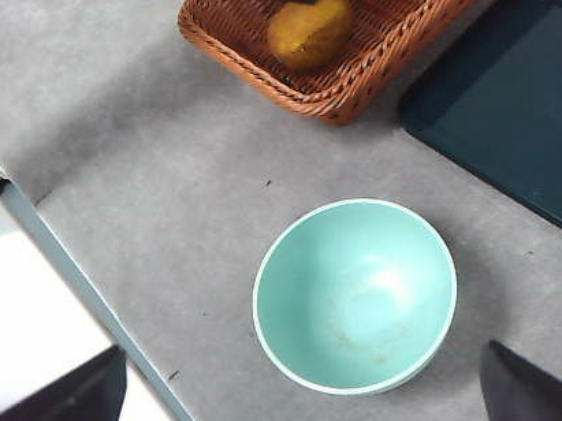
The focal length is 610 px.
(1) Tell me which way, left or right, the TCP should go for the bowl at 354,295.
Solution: Right, no doubt.
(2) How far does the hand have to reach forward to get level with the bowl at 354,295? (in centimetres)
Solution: About 25.9 cm.
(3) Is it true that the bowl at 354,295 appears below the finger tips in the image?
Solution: No.
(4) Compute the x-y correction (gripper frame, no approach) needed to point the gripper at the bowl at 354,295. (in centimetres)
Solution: It's 3.4 cm right and 12.6 cm down.
